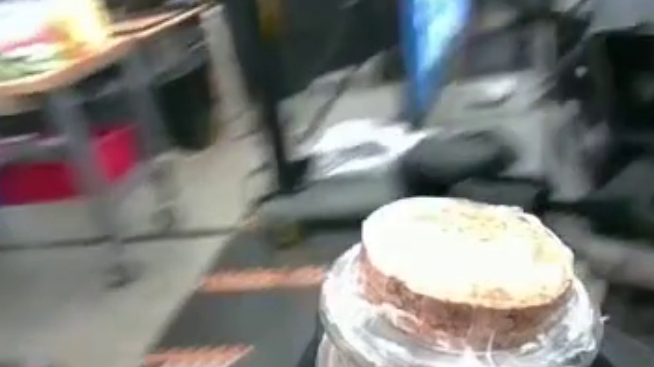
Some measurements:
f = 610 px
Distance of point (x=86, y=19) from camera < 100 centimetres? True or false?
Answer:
false
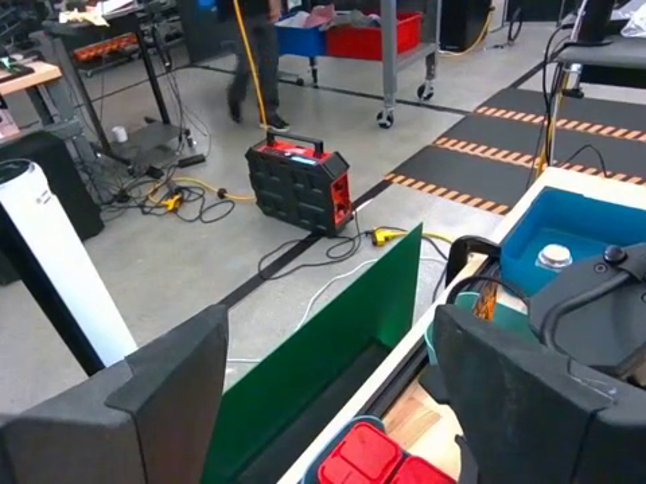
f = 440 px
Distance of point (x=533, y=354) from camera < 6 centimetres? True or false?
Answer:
false
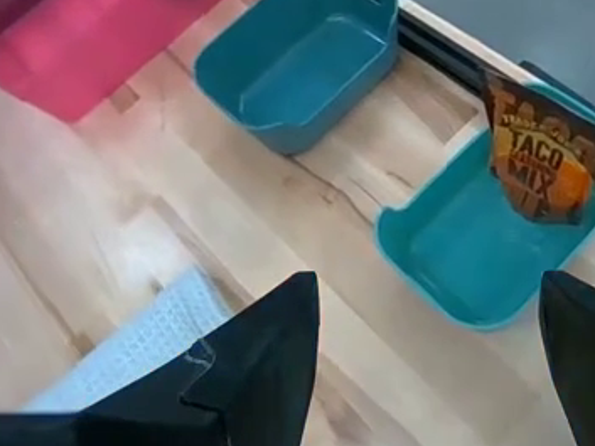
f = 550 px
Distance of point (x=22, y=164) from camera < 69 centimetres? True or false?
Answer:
true
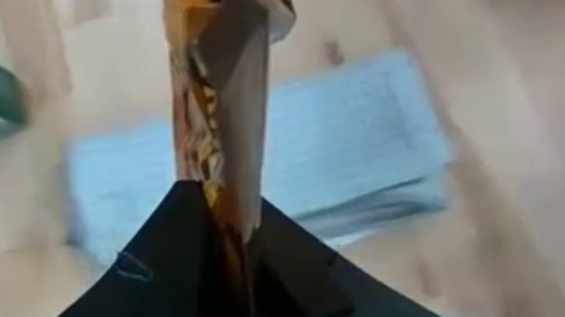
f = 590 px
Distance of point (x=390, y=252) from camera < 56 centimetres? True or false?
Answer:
true
